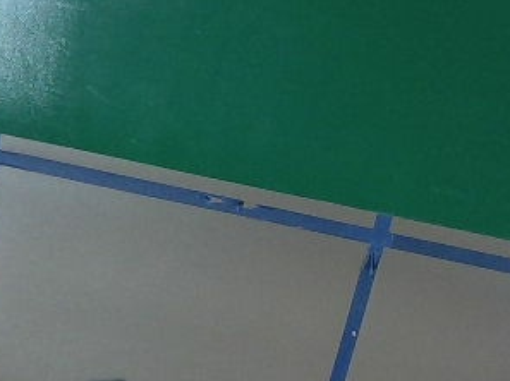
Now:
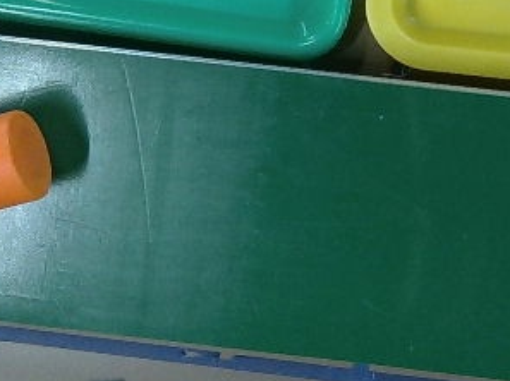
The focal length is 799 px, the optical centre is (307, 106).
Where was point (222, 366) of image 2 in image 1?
[244, 214]
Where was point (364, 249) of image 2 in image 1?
[418, 104]
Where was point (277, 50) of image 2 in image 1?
out of view
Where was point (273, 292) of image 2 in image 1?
[321, 138]
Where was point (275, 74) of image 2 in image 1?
out of view
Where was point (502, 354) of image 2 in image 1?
out of view
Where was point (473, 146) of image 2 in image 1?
out of view
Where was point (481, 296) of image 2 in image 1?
out of view
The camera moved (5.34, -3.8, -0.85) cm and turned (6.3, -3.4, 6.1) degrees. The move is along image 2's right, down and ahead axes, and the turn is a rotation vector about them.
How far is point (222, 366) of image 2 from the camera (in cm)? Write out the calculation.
Same point in image 1: (244, 214)
Lens distortion: small
Without the rotation = (244, 214) rotated by (-6.3, 3.4, -6.1) degrees = (307, 308)
Shift in x = 307 - 222 = 85 px
Pixels from centre = 307 - 307 = 0 px
Depth = (focal length * move right - pixels from centre * move ahead) / shift = (799 * 5.34 - 0 * (-0.85)) / 85 = (4266.66 - 0) / 85 = 4266.66 / 85 = 50.2 cm
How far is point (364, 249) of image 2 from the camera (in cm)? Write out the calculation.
Same point in image 1: (418, 104)
Lens distortion: small
Without the rotation = (418, 104) rotated by (-6.3, 3.4, -6.1) degrees = (471, 178)
Shift in x = 471 - 364 = 107 px
Pixels from centre = 471 - 307 = 164 px
Depth = (focal length * move right - pixels from centre * move ahead) / shift = (799 * 5.34 - 164 * (-0.85)) / 107 = (4266.66 - (-139.4)) / 107 = 4406.06 / 107 = 41.2 cm
